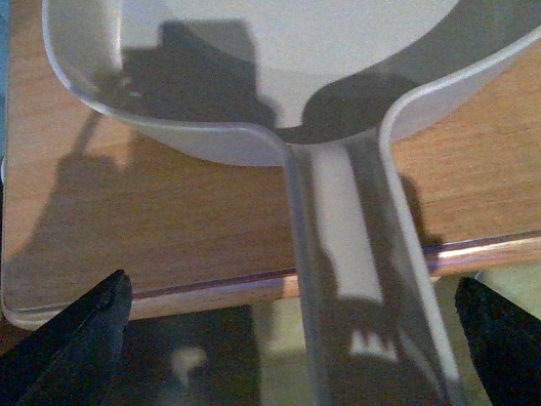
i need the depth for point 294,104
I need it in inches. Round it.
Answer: Roughly 7 inches
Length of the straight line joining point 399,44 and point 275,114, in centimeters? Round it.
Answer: Roughly 6 centimeters
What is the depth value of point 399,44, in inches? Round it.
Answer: Roughly 7 inches
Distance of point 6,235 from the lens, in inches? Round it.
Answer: Roughly 8 inches
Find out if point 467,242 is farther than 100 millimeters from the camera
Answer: Yes
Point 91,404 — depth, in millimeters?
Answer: Roughly 82 millimeters
